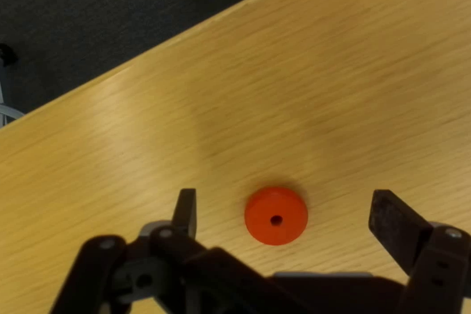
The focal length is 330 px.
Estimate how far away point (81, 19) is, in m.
1.187
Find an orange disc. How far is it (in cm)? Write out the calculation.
Pixel: (276, 208)
Edges: (245, 216), (307, 216)
Apparent span = 307 - 245 = 62 px
Real span ≈ 3.6 cm
Depth = focal length · real span / apparent span = 330 · 3.6 / 62 = 19.2 cm
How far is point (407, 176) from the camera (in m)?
0.191
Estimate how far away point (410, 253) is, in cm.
12.8
